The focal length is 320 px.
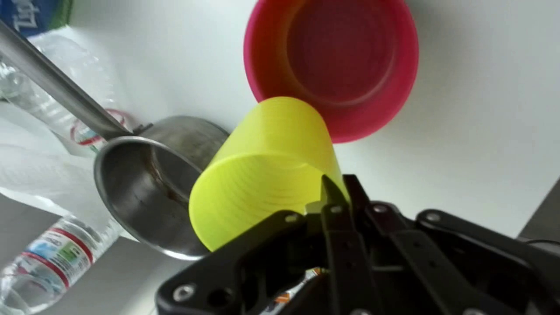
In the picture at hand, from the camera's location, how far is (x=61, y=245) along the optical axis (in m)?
0.346

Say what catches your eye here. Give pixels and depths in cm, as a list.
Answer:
- yellow cup [258, 197]: 20.4 cm
- pink bowl [372, 120]: 24.0 cm
- blue Ziploc box [39, 17]: 29.8 cm
- steel saucepan [148, 197]: 38.0 cm

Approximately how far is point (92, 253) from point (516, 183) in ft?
1.427

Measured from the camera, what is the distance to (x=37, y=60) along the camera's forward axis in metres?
0.243

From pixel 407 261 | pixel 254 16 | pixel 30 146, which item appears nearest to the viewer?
pixel 407 261

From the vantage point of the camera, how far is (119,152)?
321mm

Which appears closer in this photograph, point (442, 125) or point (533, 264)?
point (533, 264)

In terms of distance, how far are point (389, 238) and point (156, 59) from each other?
29.8 cm

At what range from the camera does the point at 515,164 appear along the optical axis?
26.7cm

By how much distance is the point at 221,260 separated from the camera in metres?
0.097

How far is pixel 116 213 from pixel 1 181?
0.332 feet

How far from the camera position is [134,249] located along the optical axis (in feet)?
3.139

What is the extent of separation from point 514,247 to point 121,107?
1.255 feet

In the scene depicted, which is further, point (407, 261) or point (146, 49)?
point (146, 49)

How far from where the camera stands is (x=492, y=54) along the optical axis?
0.231 metres

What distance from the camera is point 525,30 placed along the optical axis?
0.218m

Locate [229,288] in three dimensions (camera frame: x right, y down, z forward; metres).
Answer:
(-0.014, 0.035, 0.088)

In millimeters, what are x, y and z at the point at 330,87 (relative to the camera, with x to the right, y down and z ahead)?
(42, -62, 278)
